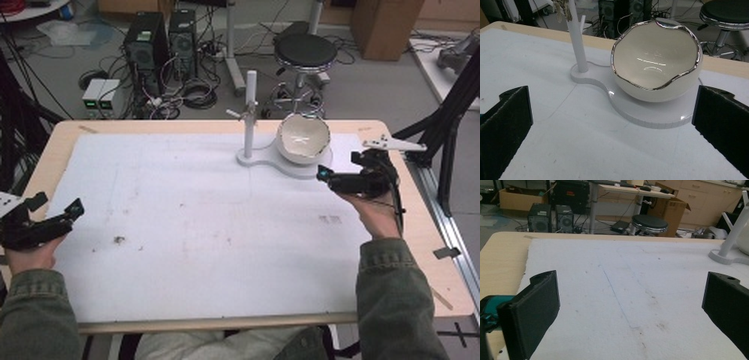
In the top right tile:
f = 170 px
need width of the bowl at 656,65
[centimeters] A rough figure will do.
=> I'd say 13 cm.
